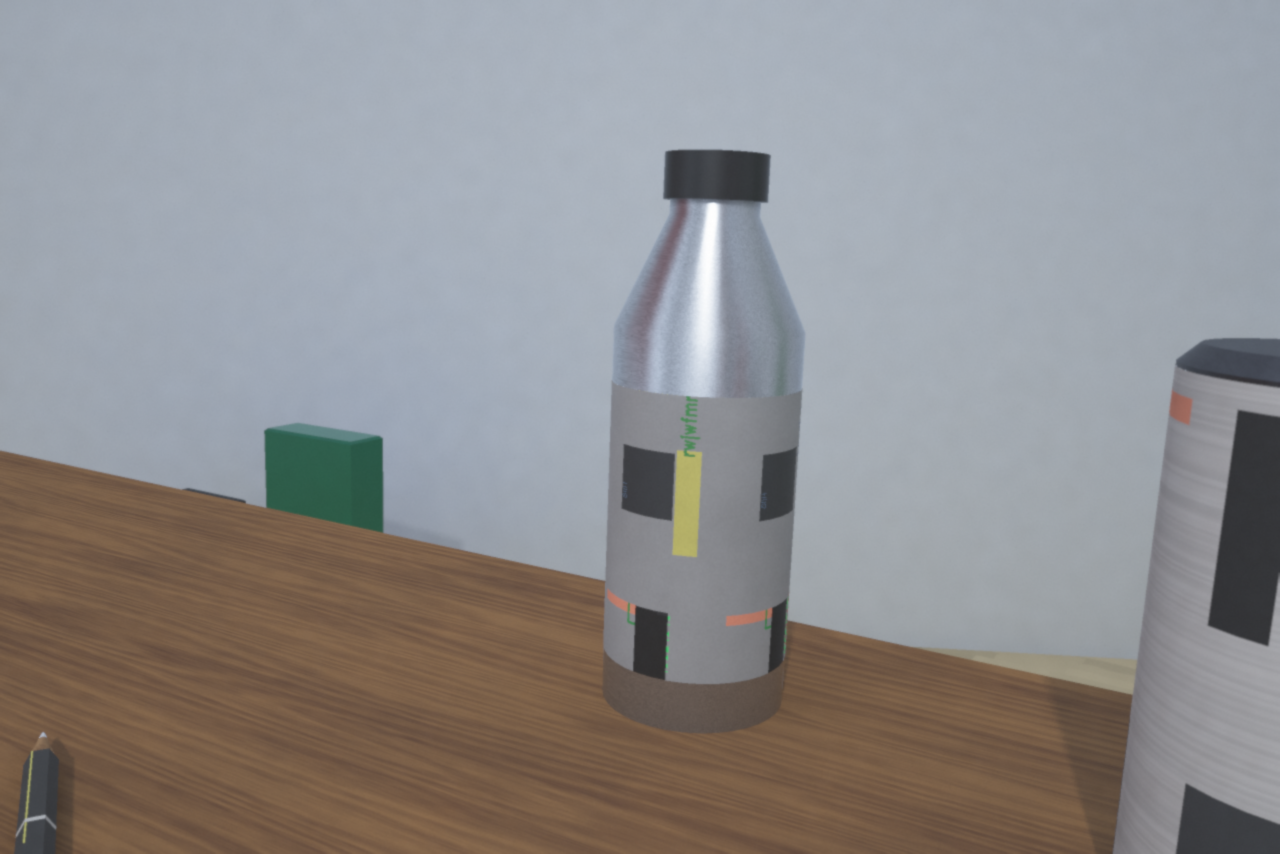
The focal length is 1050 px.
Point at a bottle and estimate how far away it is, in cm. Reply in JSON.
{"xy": [703, 460], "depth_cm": 28.6}
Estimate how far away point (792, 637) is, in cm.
37.6
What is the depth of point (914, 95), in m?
2.632
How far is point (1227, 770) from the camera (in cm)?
19.4
